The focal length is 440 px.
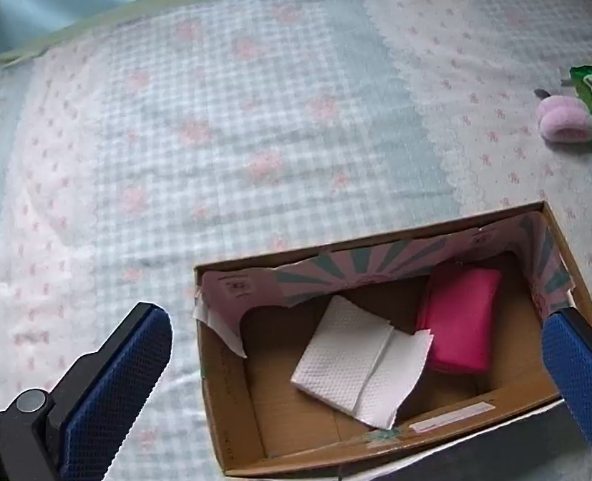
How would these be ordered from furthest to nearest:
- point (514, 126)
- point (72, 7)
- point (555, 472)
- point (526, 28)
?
point (72, 7) → point (526, 28) → point (514, 126) → point (555, 472)

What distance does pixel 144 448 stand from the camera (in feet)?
1.283

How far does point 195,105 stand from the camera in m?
0.561

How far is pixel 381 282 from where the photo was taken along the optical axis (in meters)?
0.421

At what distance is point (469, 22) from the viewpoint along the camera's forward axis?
56.3 centimetres

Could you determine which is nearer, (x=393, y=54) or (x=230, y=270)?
(x=230, y=270)

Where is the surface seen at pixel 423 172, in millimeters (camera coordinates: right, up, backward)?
(144, 77, -480)

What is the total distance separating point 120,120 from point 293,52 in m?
0.262

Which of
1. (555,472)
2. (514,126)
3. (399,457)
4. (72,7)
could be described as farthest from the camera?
(72,7)

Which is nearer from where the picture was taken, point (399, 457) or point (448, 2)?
point (399, 457)

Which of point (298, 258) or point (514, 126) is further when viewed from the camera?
point (514, 126)

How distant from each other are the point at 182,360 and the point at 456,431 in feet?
0.887

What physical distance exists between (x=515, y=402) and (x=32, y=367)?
19.65 inches

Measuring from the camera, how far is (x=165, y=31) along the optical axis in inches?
24.72

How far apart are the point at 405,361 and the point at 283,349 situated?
4.48 inches

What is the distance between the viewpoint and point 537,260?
37.2 centimetres

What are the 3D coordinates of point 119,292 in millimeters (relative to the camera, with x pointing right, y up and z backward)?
(-199, -62, -467)

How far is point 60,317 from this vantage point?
1.518 ft

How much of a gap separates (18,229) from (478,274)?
0.568m

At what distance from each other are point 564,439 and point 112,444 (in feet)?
1.342

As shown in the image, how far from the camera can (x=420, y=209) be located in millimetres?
463

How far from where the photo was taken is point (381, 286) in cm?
42.7

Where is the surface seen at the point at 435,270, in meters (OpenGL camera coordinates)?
(0.129, -0.030, -0.398)
